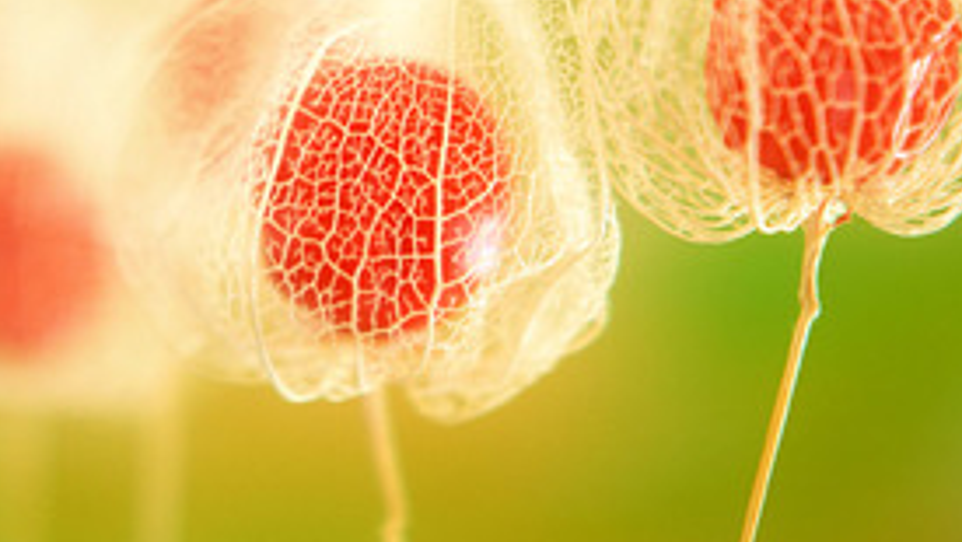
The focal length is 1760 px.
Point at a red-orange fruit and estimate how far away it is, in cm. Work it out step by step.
Location: (386, 197)
Opposite edges: (362, 337), (407, 61)
Span in the image = sqrt((407 - 362)^2 + (337 - 61)^2) = 280 px
Real span: about 1.8 cm
Distance from the camera = focal length * real span / span in the image = 1760 * 1.8 / 280 = 11.3 cm
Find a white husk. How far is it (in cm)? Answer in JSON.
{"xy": [425, 8], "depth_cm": 12.0}
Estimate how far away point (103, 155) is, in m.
0.131
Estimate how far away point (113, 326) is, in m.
0.133
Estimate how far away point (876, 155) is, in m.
0.108
